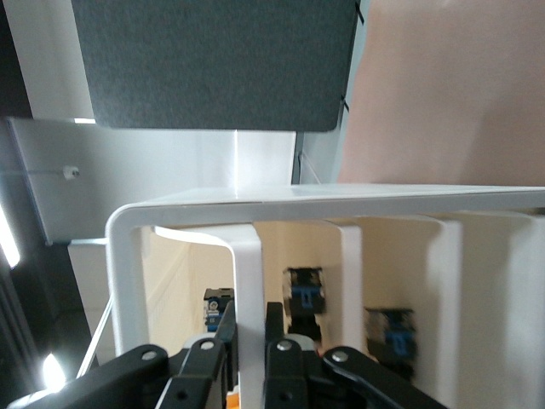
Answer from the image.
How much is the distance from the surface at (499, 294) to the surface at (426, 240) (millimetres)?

About 80 millimetres.

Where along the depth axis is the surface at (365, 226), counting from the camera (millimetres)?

It's roughly 248 millimetres from the lens.

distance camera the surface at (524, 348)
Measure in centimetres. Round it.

Roughly 23 centimetres from the viewpoint.

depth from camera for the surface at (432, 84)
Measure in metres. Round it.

0.38 metres or so.

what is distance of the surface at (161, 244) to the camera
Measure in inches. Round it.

Looks like 9 inches.

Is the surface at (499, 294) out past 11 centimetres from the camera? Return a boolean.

True

